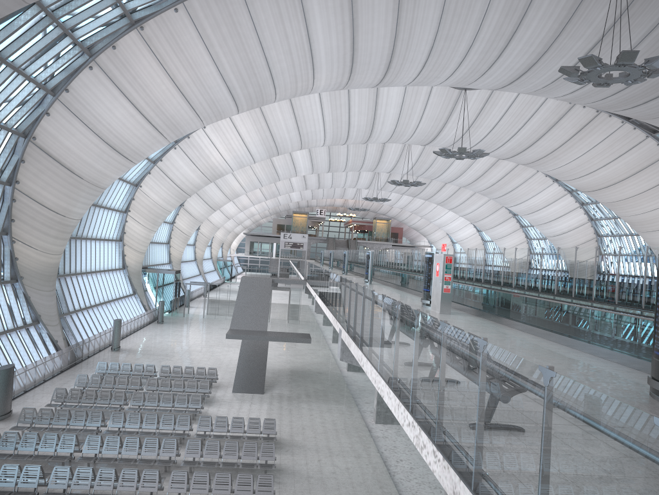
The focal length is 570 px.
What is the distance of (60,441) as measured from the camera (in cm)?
1625

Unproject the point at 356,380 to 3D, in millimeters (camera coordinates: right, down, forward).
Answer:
(1428, 7105, 30510)

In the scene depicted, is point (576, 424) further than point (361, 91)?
No

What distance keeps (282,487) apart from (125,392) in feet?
33.1

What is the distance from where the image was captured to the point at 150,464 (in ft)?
51.9

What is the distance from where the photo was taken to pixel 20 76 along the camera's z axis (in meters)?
21.3

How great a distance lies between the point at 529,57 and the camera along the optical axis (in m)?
28.9

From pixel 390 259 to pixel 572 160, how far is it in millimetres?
19594

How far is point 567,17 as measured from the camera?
2602 centimetres

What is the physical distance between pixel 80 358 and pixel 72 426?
11489 millimetres

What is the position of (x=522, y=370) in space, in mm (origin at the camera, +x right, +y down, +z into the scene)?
(1110, 706, 3287)

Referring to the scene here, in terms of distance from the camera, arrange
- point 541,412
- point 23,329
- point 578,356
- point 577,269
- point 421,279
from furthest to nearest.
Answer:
point 23,329, point 421,279, point 577,269, point 578,356, point 541,412

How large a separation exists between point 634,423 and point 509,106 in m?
44.3

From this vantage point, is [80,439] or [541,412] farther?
[80,439]

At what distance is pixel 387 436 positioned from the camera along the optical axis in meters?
21.4

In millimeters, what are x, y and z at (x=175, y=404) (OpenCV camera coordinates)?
(-5777, 5873, 21390)

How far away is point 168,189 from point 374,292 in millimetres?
39232

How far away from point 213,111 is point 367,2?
9664 mm

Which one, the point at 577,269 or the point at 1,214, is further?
the point at 1,214

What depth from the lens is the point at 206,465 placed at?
16.1 metres

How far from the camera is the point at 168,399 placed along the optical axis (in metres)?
21.8

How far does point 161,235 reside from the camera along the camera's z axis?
59157 mm

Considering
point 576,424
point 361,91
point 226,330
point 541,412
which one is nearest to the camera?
point 576,424
